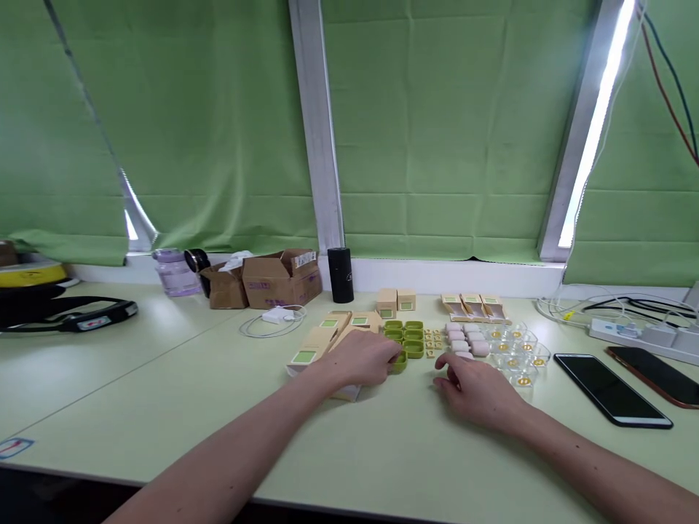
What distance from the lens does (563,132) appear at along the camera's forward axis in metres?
0.537

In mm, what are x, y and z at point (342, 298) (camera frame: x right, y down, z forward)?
(-19, 152, 767)

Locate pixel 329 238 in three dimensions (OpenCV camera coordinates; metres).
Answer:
(-0.065, -0.112, 0.871)

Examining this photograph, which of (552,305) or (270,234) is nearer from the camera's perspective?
(552,305)

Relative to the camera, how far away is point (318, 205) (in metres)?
0.839

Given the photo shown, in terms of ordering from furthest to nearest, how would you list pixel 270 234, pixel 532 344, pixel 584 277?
pixel 270 234, pixel 584 277, pixel 532 344

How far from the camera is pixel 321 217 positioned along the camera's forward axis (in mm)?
850

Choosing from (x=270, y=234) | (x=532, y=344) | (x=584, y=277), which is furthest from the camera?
(x=270, y=234)

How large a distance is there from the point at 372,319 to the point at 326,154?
66.6cm

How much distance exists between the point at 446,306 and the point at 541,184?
0.594 meters

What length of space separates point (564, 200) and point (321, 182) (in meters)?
0.775

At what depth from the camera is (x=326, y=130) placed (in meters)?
0.730

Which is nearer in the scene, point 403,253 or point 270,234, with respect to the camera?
point 403,253

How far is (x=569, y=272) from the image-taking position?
0.593m

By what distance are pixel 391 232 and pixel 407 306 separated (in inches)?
14.42

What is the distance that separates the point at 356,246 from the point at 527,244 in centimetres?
62.7

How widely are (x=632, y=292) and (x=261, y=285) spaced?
3.795 ft

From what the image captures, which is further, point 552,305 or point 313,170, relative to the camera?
point 313,170

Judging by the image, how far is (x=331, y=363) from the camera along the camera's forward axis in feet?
1.087

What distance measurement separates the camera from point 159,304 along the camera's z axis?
924 mm

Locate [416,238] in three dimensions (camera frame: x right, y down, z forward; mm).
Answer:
(241, -114, 821)

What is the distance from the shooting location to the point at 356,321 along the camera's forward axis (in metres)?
0.546

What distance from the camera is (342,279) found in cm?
73.8
